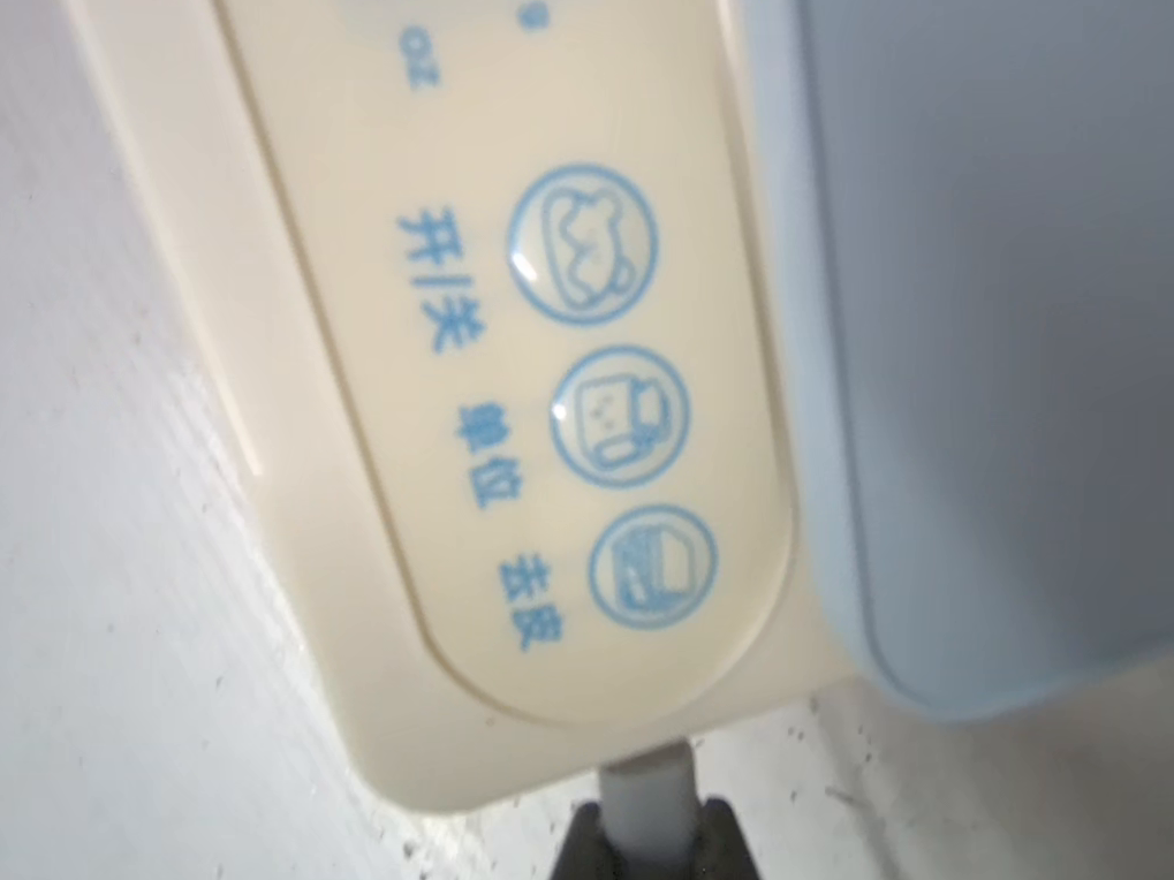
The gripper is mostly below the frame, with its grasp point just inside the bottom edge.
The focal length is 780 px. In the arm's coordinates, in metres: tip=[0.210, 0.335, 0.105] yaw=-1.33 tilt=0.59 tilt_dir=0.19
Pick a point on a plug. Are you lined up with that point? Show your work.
Plug: pixel (648, 789)
Going straight down, the gripper lands at: (650, 836)
Offset right in the image ~ -0.001 m
Offset up in the image ~ 0.010 m
Image right, in the arm's axes = (cos(yaw), sin(yaw)) = (cos(-1.33), sin(-1.33)) = (0.238, -0.971)
Image up, in the arm's axes = (-sin(yaw), cos(yaw)) = (0.971, 0.238)
Move = offset right * image right + offset up * image up = -0.001 * (0.238, -0.971) + 0.010 * (0.971, 0.238) = (0.009, 0.003) m
New position = tip + move = (0.210, 0.335) + (0.009, 0.003) = (0.219, 0.338) m
Length of the move = sqrt(0.009**2 + 0.003**2) = 0.009 m
Lined up (within 0.02 m)? 0.009 < 0.02, so yes
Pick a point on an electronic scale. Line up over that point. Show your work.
Electronic scale: pixel (563, 334)
Going straight down, the gripper lands at: (650, 836)
Offset right in the image ~ -0.009 m
Offset up in the image ~ 0.051 m
Image right, in the arm's axes = (cos(yaw), sin(yaw)) = (cos(-1.33), sin(-1.33)) = (0.238, -0.971)
Image up, in the arm's axes = (-sin(yaw), cos(yaw)) = (0.971, 0.238)
Move = offset right * image right + offset up * image up = -0.009 * (0.238, -0.971) + 0.051 * (0.971, 0.238) = (0.047, 0.021) m
New position = tip + move = (0.210, 0.335) + (0.047, 0.021) = (0.257, 0.356) m
Length of the move = sqrt(0.047**2 + 0.021**2) = 0.051 m
Lined up before the move (within 0.02 m)? 0.051 >= 0.02, so no
